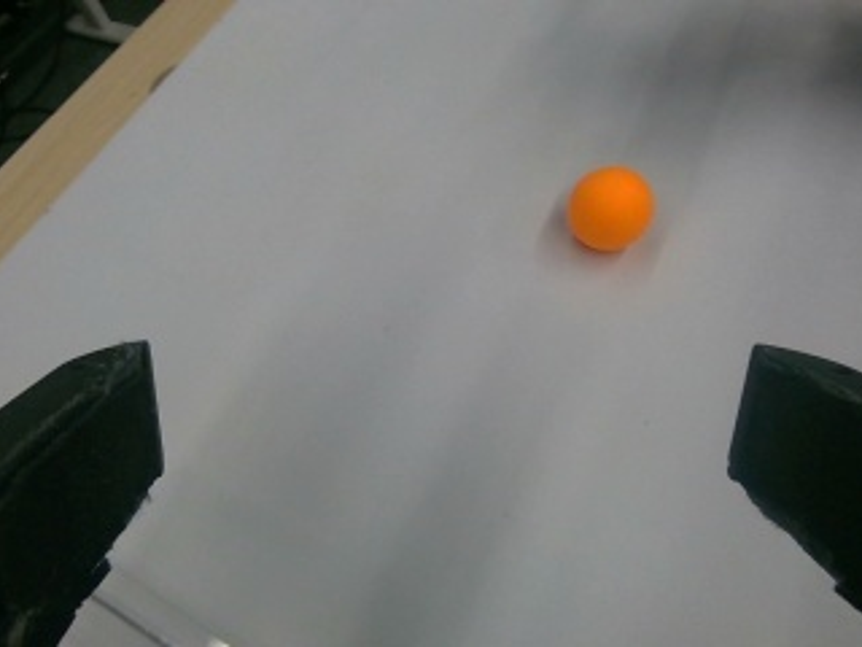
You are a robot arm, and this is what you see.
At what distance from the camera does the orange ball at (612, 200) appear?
10.7 in.

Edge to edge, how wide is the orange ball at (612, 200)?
1.5 in.

